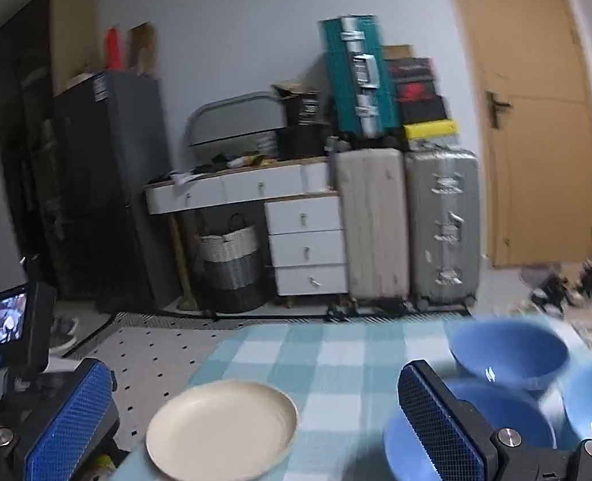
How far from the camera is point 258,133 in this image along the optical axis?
1.96 m

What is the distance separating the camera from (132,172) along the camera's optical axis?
1746 millimetres

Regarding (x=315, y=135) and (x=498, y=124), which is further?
(x=498, y=124)

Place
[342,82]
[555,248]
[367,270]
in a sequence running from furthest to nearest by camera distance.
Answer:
[555,248]
[367,270]
[342,82]

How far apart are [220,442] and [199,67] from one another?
2.15 metres

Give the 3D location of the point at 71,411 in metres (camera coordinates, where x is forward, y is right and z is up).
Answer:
(0.071, -0.059, -0.045)

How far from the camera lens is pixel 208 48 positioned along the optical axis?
1927 millimetres

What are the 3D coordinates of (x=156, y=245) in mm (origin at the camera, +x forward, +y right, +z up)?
(1926, -805, -23)

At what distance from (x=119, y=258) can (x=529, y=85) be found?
105.22 inches

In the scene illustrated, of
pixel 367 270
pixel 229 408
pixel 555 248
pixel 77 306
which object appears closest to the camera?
pixel 229 408

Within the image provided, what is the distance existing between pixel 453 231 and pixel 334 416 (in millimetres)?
1259

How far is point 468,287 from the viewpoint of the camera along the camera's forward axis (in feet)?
4.96

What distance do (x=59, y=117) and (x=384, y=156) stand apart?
6.125 ft

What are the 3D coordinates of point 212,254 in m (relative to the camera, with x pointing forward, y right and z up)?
(1.737, -0.419, -0.071)

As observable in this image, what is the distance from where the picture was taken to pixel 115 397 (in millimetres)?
1119

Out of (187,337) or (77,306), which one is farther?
(77,306)

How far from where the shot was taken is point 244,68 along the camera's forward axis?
192.7 centimetres

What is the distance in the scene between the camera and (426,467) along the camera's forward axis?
0.29m

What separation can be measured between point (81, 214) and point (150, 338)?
0.91 metres

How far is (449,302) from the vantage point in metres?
1.54

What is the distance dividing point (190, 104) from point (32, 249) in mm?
1604

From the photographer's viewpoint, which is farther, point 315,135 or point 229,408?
point 315,135

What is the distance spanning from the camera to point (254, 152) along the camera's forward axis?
1.76m
